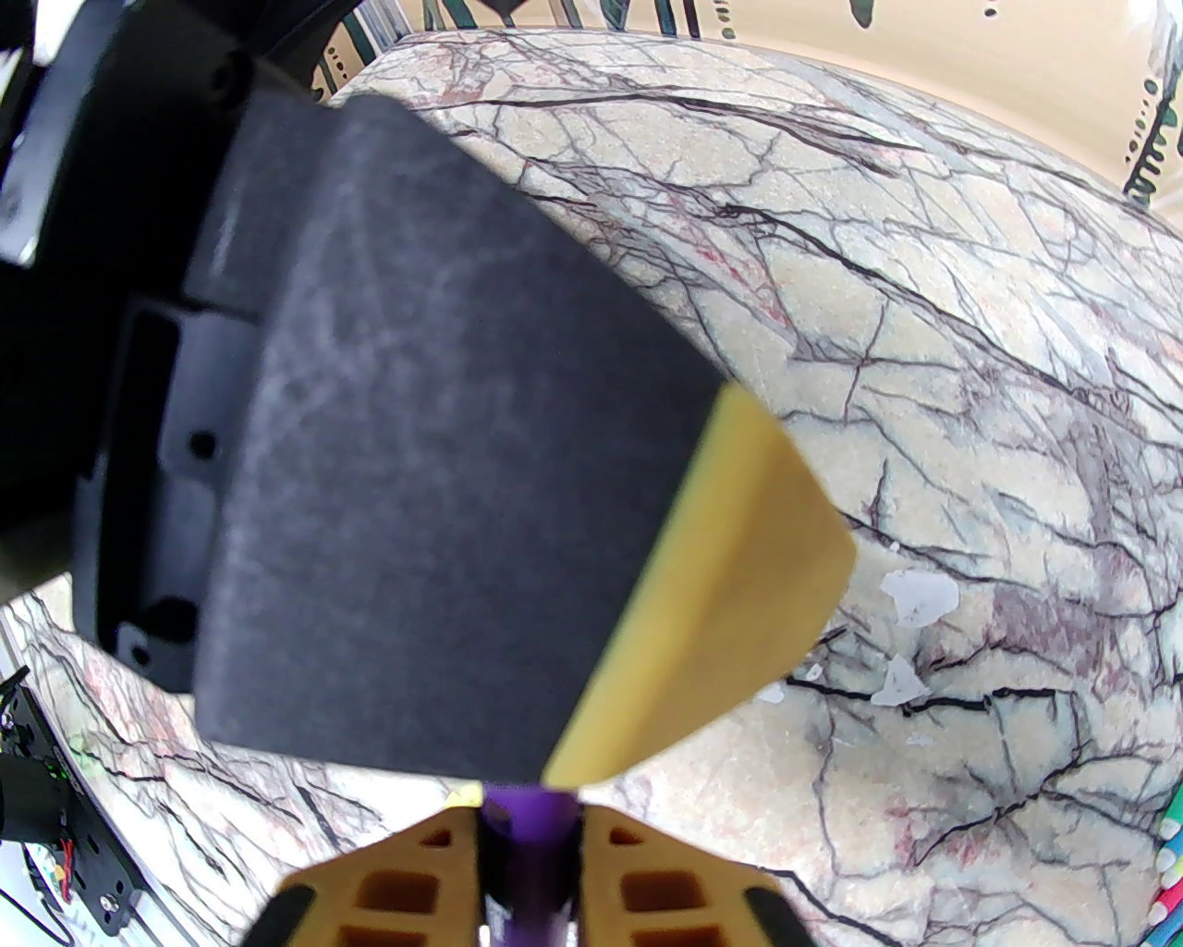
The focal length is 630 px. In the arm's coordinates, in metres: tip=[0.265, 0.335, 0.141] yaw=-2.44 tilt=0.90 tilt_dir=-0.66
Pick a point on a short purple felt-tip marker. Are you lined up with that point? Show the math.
Short purple felt-tip marker: at (527, 833)
Spot straight below the gripper: (547, 787)
Gap right in the image ≈ 0.001 m
Gap up in the image ≈ -0.005 m
Image right, in the arm's axes = (cos(yaw), sin(yaw)) = (cos(-2.44), sin(-2.44)) = (-0.764, -0.645)
Image up, in the arm's axes = (-sin(yaw), cos(yaw)) = (0.645, -0.764)
Move = gap right × image right + gap up × image up = 0.001 × (-0.764, -0.645) + (-0.005) × (0.645, -0.764) = (-0.004, 0.003) m
Target = tip + move = (0.265, 0.335) + (-0.004, 0.003) = (0.261, 0.338) m
Distance to move = √((-0.004)² + 0.003²) = 0.005 m
Lined up (within 0.02 m)? 0.005 < 0.02, so yes
